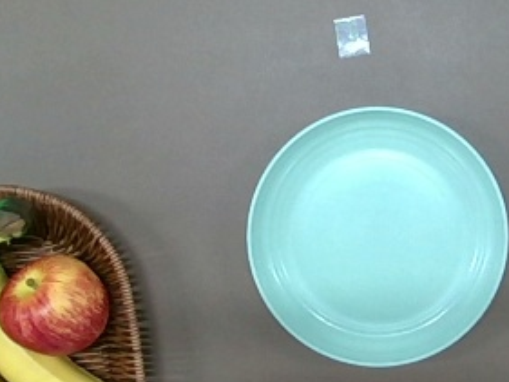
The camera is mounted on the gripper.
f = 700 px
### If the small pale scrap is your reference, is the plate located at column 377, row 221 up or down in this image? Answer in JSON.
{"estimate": "down"}

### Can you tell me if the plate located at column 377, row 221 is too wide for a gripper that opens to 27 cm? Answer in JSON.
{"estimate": false}

